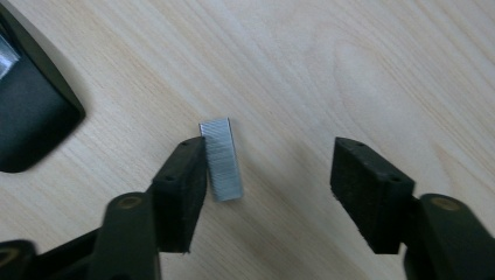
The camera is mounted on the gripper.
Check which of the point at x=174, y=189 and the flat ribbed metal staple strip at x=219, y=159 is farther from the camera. the flat ribbed metal staple strip at x=219, y=159
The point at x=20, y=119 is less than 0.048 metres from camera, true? No.
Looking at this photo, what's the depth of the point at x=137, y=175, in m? The point at x=137, y=175 sits about 0.114 metres away.
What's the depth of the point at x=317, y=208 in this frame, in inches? That's 4.8 inches.
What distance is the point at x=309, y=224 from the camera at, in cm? Depth: 12.1 centimetres.
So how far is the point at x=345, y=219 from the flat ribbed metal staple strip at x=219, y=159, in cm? About 7.2 centimetres.
